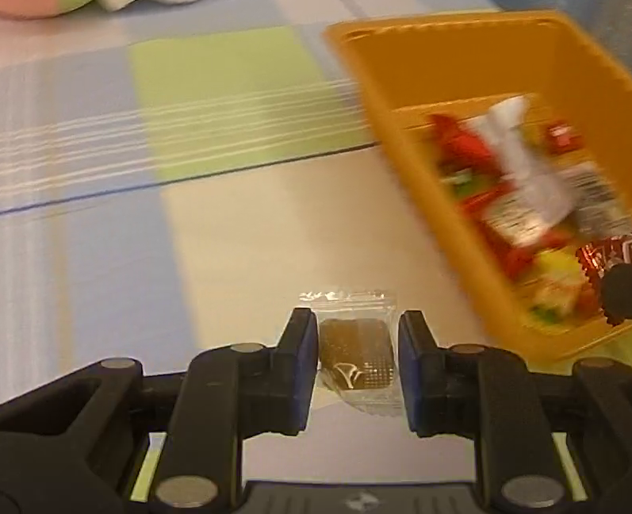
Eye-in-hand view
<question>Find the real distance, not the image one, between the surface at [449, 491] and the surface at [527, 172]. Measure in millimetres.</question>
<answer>335 mm</answer>
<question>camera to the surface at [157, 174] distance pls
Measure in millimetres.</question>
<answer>377 mm</answer>
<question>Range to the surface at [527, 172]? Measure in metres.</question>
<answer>0.366 m</answer>
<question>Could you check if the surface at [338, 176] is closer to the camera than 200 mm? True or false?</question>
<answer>false</answer>
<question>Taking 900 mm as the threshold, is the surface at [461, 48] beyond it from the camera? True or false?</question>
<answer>false</answer>
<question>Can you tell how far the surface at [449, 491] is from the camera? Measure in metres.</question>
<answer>0.064 m</answer>
